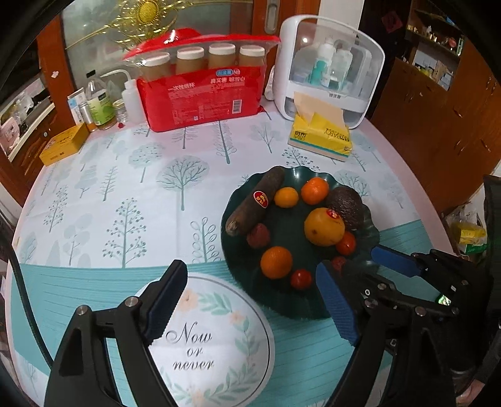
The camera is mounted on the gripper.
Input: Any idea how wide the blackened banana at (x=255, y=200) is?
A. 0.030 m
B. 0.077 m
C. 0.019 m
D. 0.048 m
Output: A
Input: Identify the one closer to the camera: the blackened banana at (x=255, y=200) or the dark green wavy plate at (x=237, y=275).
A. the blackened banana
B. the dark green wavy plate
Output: B
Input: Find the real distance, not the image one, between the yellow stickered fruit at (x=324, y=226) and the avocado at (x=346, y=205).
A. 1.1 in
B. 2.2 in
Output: B
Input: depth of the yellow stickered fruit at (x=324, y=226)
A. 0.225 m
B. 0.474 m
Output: A
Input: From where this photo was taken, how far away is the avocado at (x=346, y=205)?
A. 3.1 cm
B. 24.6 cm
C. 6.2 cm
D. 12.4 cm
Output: B
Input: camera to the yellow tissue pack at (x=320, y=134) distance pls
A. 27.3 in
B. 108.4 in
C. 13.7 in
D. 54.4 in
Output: C
